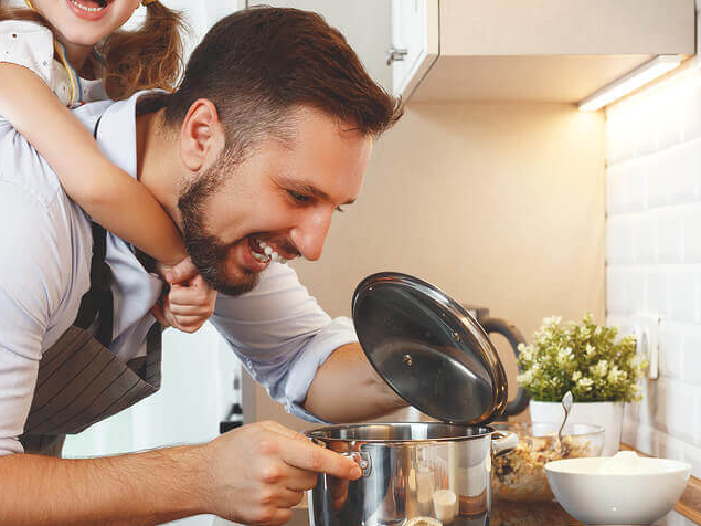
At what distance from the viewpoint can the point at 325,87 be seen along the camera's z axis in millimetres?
1366

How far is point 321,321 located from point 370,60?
89 centimetres

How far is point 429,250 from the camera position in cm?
252

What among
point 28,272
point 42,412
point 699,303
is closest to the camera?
point 28,272

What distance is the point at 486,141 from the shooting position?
2501mm

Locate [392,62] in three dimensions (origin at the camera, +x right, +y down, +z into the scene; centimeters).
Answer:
(8, -39, 241)

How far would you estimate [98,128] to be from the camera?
151 centimetres

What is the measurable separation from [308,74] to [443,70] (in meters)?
0.71

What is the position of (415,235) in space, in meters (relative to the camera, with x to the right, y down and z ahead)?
(0.13, -0.05, 2.52)

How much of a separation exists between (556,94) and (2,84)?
3.82ft

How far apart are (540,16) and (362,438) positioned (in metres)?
0.71

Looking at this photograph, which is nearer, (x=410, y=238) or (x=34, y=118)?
(x=34, y=118)

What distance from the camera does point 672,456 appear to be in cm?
201

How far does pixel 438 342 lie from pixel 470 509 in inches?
7.7

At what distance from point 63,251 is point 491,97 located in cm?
126

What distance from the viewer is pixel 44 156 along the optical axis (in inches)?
55.2

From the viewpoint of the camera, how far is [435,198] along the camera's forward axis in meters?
2.51

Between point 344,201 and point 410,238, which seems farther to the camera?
point 410,238

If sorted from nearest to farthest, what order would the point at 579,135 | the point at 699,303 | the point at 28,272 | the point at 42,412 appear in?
the point at 28,272
the point at 42,412
the point at 699,303
the point at 579,135

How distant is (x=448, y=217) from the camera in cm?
251

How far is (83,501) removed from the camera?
4.00 feet

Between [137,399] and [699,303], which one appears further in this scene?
[699,303]

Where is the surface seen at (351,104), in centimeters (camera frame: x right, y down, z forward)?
(0, -17, 138)
